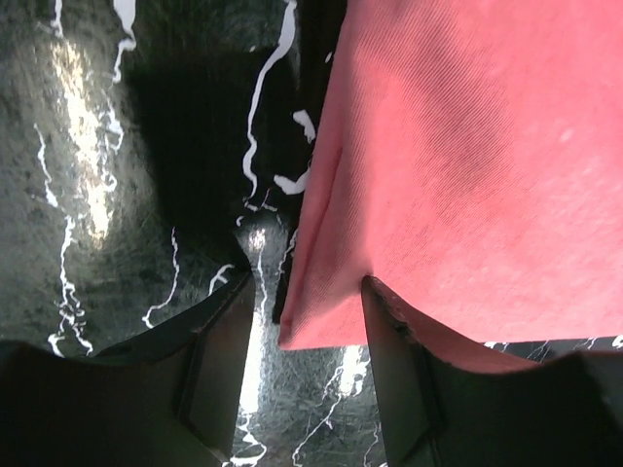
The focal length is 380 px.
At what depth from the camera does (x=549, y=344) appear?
25.1 centimetres

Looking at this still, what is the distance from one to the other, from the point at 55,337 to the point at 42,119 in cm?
8.1

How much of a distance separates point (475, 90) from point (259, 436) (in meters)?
0.198

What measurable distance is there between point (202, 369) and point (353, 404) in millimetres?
162

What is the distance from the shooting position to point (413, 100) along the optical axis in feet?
0.387

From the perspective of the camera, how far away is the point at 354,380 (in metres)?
0.208

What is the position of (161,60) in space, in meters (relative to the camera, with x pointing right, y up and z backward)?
(-0.042, 0.049, -0.105)

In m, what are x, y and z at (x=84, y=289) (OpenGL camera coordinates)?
(-0.081, -0.019, -0.133)

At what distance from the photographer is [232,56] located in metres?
0.110

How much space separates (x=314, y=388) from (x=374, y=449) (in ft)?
0.308

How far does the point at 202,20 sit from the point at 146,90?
0.99 inches

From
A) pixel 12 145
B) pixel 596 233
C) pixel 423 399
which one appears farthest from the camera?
pixel 596 233

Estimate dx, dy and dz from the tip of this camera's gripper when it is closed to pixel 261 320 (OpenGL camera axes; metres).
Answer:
(-0.021, -0.017, -0.016)

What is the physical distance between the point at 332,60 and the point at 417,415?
0.102m

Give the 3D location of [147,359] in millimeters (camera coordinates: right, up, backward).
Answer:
(-29, -21, -66)

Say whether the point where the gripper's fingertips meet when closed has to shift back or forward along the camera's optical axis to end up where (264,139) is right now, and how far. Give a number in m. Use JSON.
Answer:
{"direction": "back", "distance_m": 0.024}

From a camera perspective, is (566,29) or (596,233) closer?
(566,29)

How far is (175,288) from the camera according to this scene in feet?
0.473

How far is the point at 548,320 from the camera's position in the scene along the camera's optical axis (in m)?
0.180

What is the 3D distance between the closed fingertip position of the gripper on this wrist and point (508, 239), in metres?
0.083

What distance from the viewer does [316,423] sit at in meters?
0.219

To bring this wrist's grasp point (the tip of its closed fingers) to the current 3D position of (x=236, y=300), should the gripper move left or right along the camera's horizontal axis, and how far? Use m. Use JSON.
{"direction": "left", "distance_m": 0.021}

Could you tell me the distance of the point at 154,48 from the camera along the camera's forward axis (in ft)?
0.337

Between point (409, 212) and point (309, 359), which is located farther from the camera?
point (309, 359)

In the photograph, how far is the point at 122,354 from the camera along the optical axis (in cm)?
6.9

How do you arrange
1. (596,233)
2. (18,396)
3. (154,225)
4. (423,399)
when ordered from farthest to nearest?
(596,233) > (154,225) > (423,399) > (18,396)

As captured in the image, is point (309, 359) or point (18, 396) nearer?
point (18, 396)
